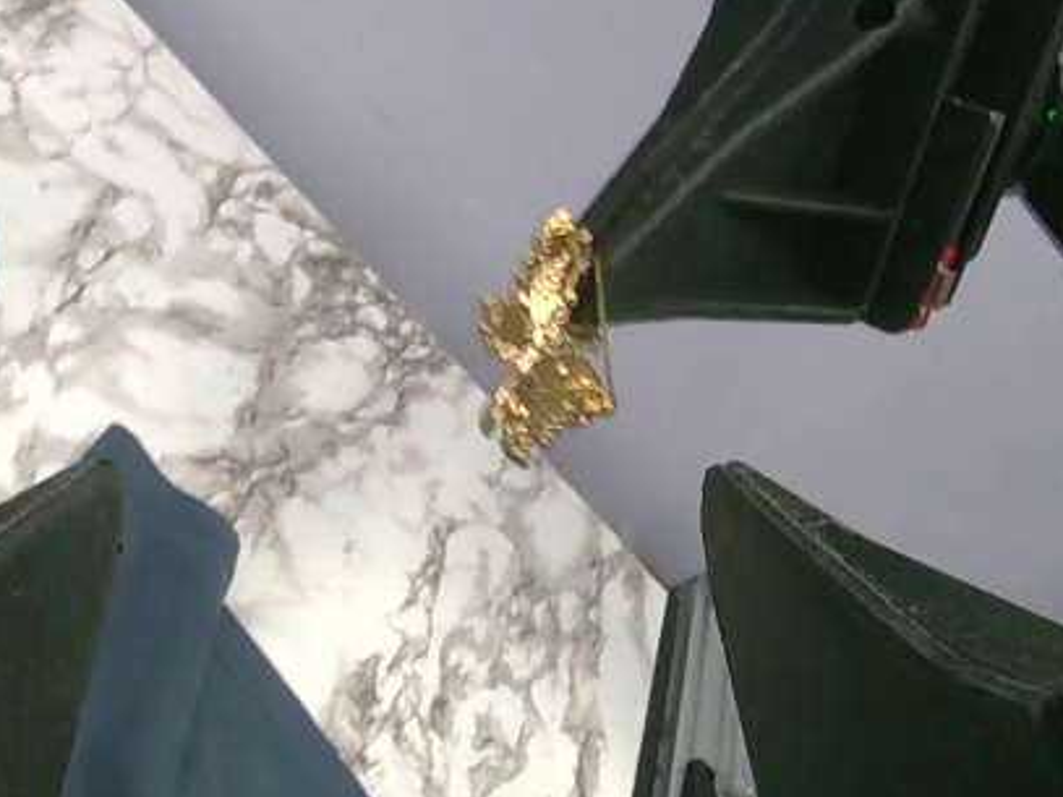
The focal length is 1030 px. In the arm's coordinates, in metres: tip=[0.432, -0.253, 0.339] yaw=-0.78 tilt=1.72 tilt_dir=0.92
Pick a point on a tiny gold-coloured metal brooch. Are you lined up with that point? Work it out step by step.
Tiny gold-coloured metal brooch: at (555, 395)
Spot straight below the gripper: below the picture
Error right in the picture ≈ 0.025 m
Error up in the picture ≈ 0.032 m
Picture right, in the arm's axes = (cos(yaw), sin(yaw)) = (cos(-0.78), sin(-0.78)) = (0.711, -0.703)
Picture up, in the arm's axes = (-sin(yaw), cos(yaw)) = (0.703, 0.711)
Move = error right * picture right + error up * picture up = 0.025 * (0.711, -0.703) + 0.032 * (0.703, 0.711) = (0.040, 0.005) m
New position = tip + move = (0.432, -0.253) + (0.040, 0.005) = (0.472, -0.248) m
Length of the move = sqrt(0.040^2 + 0.005^2) = 0.040 m
Lined up (within 0.02 m)? 0.040 >= 0.02, so no
